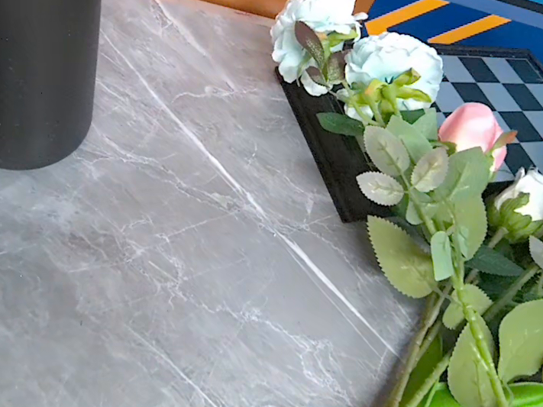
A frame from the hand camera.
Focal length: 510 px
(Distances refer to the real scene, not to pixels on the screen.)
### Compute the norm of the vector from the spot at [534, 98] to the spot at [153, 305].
44.4 cm

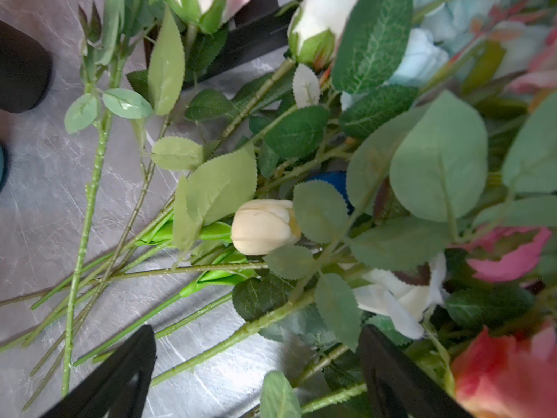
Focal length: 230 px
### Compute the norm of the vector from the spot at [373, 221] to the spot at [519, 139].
5.3 cm

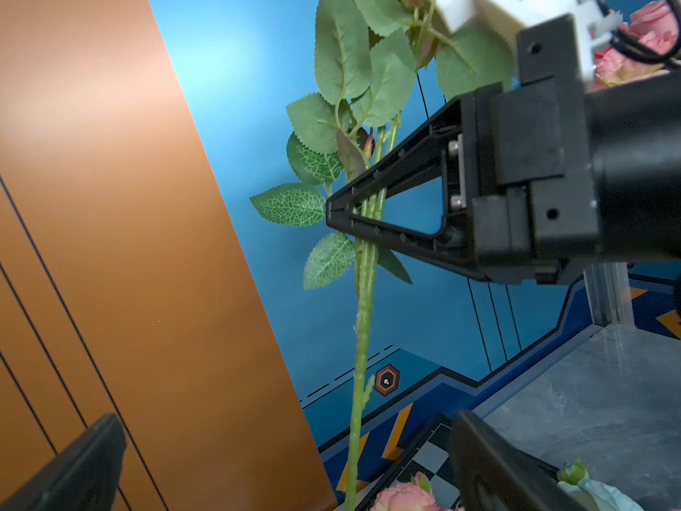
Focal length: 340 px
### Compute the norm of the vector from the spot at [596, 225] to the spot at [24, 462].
52.0 cm

